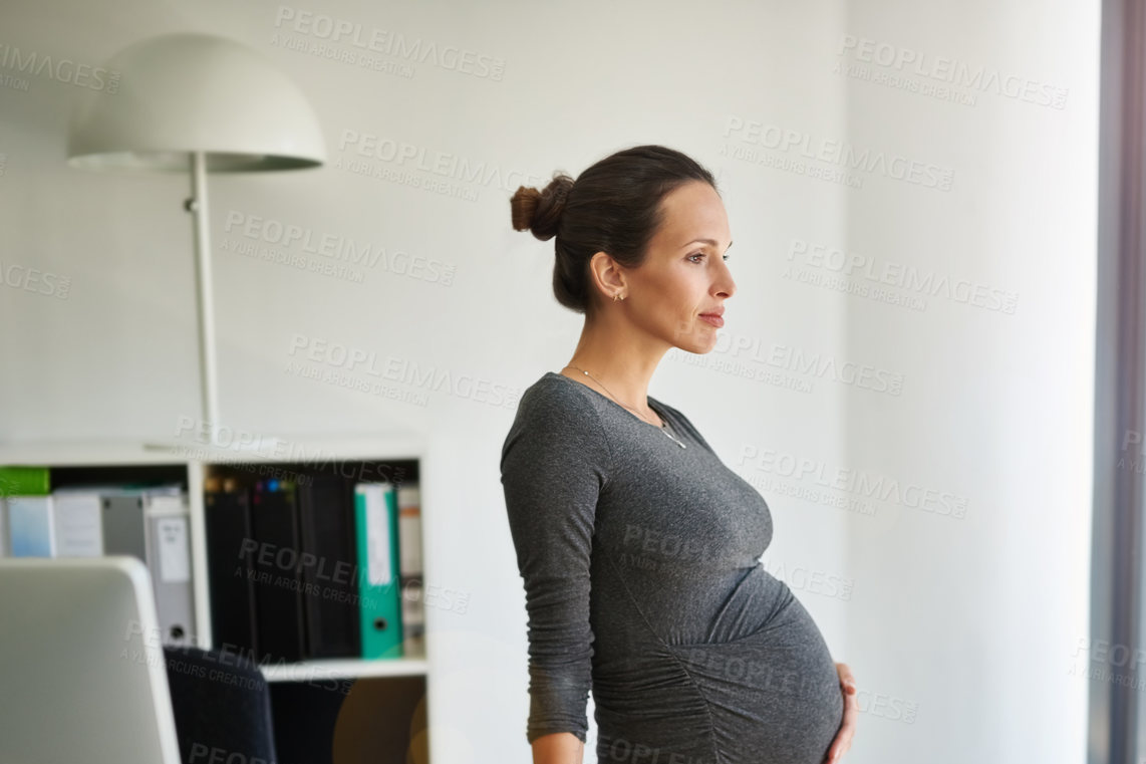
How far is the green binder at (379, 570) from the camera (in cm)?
281.8
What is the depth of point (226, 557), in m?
2.742
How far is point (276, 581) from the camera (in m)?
2.750
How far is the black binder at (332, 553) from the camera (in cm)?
278.7
